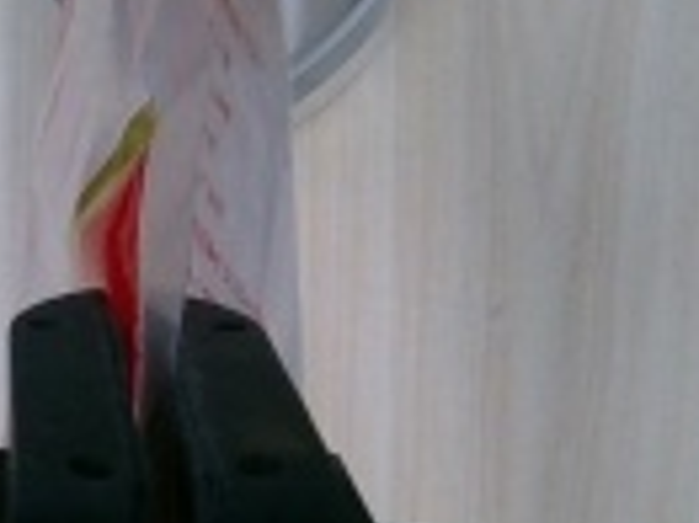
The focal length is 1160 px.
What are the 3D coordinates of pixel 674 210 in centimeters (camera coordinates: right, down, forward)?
(9.0, -1.3, 37.4)

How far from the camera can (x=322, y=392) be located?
0.377 meters

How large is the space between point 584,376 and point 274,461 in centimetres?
29.9

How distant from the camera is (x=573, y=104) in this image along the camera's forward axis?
37.4 cm

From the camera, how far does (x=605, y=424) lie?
376mm

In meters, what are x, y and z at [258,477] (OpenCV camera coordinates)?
(-0.007, 0.015, 0.083)

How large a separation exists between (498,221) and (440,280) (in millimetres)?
24

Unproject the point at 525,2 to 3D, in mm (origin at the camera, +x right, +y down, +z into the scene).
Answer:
(48, -74, 373)

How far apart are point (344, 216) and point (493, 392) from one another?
2.80 inches

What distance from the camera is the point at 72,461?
0.085 m

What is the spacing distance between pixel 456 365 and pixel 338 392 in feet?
0.119

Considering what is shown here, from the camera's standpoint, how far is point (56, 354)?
10.2 cm

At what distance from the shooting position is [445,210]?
0.375 m

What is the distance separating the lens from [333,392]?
0.377 m

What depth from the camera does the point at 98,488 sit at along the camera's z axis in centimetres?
8.1

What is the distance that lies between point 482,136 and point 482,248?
33 millimetres

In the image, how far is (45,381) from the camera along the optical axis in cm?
9.6
